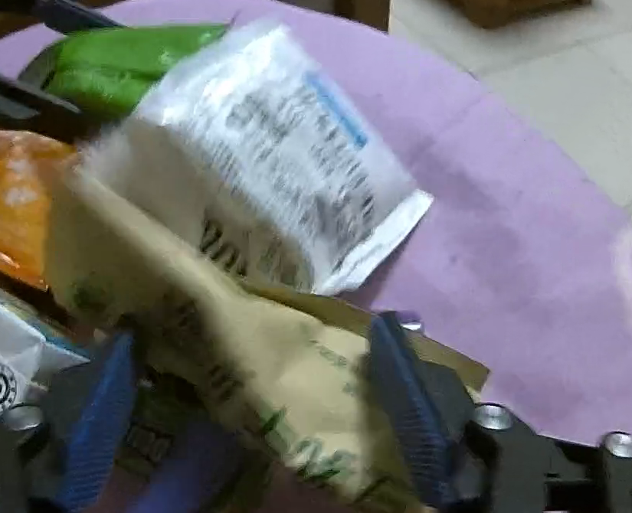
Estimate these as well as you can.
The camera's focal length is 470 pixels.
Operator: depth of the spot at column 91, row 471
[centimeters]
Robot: 7.6cm
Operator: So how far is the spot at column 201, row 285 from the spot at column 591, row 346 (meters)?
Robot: 0.164m
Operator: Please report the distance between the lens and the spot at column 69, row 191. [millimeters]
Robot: 108mm
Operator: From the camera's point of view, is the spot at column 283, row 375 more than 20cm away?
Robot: nope
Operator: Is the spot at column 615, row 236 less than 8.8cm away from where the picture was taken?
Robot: nope
